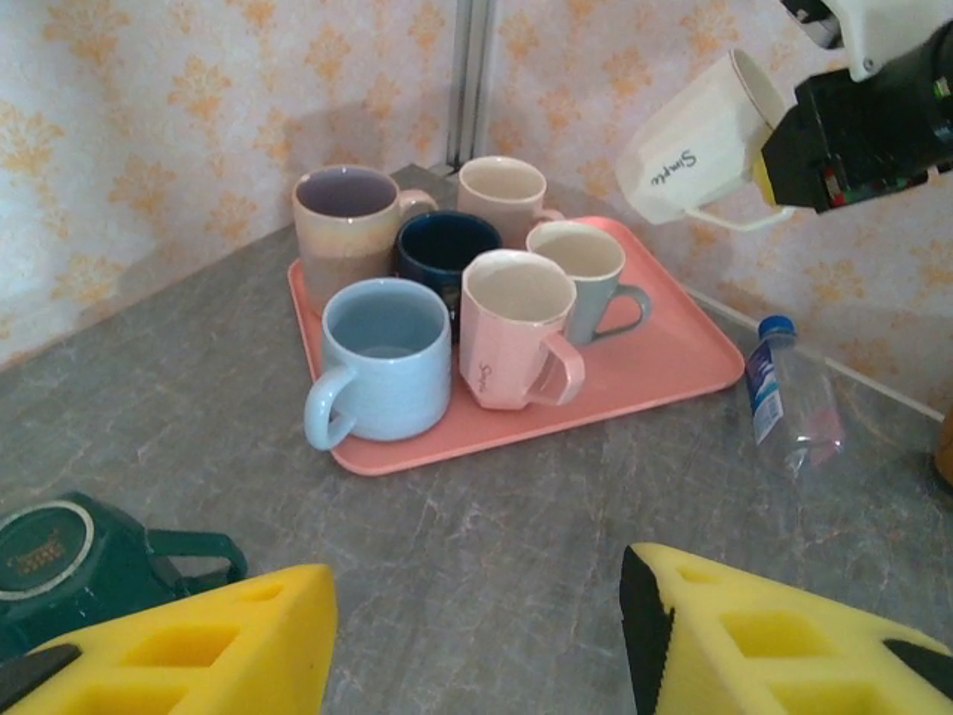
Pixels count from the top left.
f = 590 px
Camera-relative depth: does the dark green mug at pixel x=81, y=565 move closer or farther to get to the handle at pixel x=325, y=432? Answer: Farther
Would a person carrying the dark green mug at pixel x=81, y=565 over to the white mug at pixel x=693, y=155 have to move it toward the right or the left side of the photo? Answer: Right
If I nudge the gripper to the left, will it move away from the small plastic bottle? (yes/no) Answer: Yes
